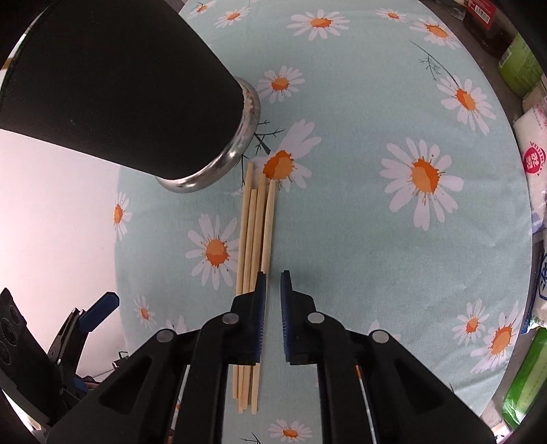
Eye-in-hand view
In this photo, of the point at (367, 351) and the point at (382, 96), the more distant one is the point at (382, 96).
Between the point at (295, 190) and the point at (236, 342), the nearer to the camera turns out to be the point at (236, 342).
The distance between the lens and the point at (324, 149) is 13 centimeters.
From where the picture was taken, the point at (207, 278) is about 15 centimeters away.
